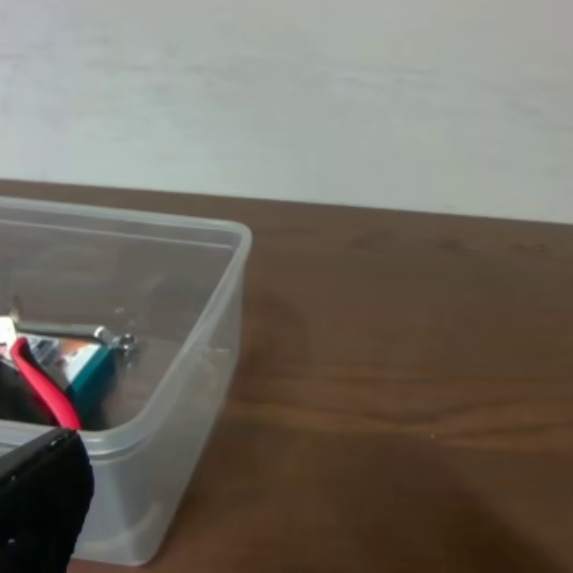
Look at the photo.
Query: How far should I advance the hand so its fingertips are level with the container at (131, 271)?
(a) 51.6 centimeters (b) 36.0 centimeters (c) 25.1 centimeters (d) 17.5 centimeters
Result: c
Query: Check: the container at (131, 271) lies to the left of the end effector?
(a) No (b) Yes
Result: b
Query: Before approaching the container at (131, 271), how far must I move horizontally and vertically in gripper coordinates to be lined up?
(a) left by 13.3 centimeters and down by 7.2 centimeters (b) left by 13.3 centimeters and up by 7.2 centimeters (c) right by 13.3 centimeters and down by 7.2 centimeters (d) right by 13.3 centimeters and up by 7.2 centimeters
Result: a
